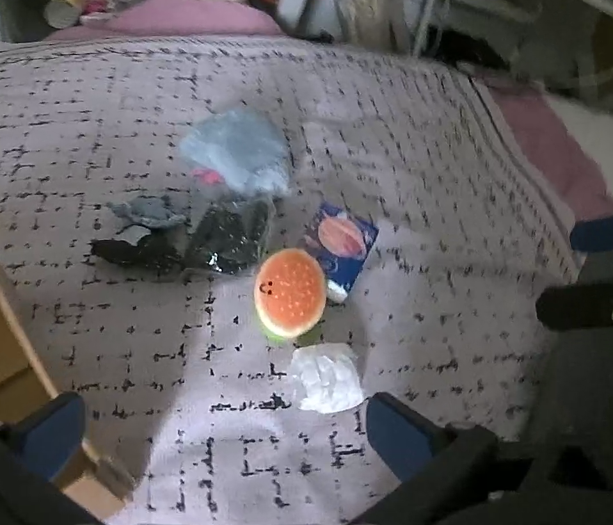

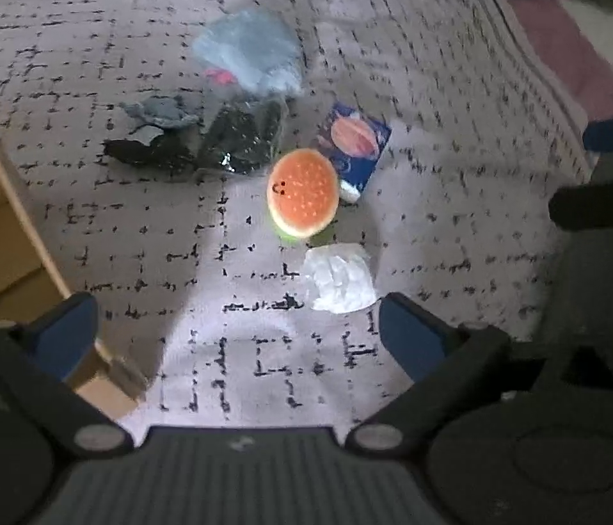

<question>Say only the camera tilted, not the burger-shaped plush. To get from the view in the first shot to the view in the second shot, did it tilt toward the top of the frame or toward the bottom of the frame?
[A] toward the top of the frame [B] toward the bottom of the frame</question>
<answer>B</answer>
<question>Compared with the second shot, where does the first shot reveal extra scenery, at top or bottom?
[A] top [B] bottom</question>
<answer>A</answer>
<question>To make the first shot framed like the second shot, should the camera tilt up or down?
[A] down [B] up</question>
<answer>A</answer>
